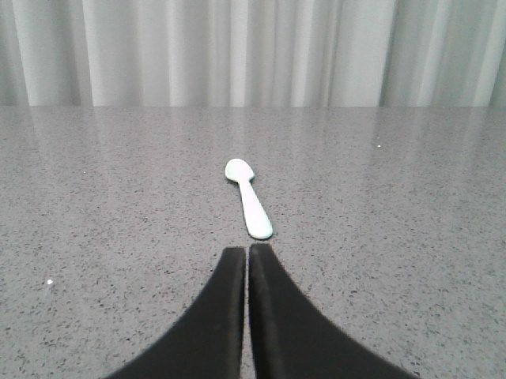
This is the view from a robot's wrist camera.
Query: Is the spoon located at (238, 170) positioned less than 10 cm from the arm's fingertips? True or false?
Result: false
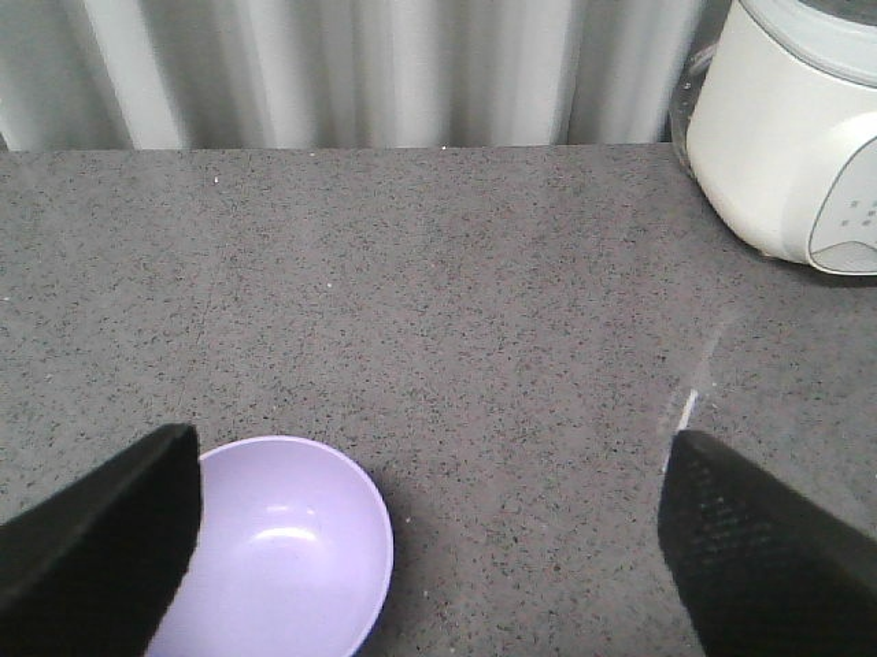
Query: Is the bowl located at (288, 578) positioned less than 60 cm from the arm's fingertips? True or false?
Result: true
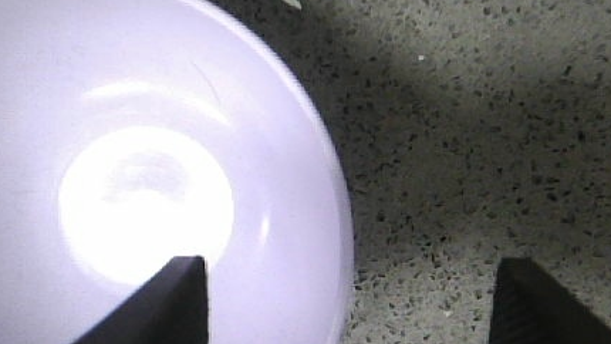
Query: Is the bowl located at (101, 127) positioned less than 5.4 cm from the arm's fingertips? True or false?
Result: false
